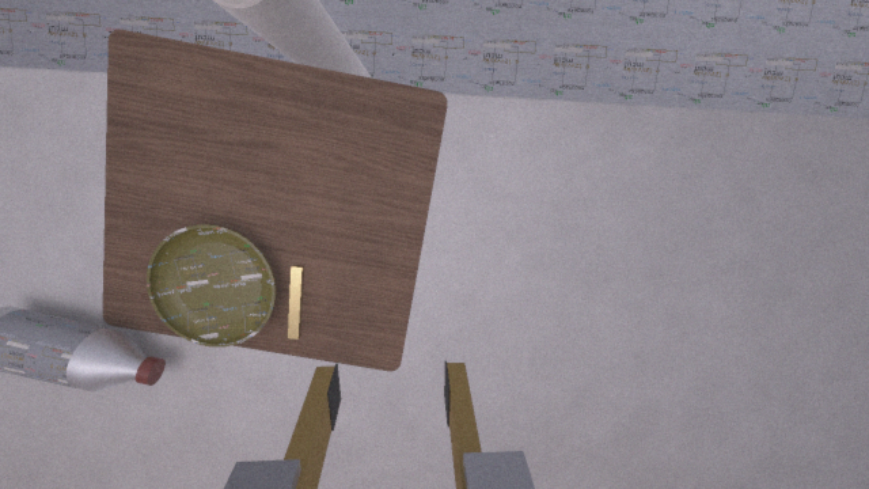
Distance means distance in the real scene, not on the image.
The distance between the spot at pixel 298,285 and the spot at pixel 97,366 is 0.22 m.
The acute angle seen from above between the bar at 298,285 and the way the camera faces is 9°.
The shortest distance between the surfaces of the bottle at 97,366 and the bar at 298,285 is 0.14 m.
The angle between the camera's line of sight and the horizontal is 79°.
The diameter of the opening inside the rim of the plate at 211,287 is 0.14 m.
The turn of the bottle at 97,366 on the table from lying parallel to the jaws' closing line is 15°.
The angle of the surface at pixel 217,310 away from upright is 90°.
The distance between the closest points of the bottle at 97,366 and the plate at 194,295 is 0.03 m.
